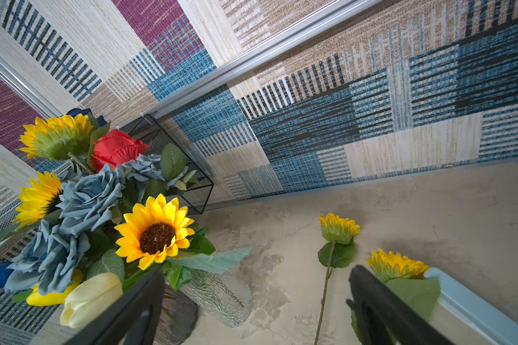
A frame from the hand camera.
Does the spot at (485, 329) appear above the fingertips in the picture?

No.

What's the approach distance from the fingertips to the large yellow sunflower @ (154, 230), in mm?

About 104 mm, forward only.

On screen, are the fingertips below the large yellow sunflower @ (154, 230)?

Yes.

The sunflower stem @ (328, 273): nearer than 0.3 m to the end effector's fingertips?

no

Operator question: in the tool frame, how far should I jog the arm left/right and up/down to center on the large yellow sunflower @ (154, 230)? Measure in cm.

Move 11.7 cm to the left and 6.9 cm down.

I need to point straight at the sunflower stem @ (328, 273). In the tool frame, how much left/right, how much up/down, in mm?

To center the sunflower stem @ (328, 273) on the tool axis, the gripper moves 139 mm to the right and 266 mm down.

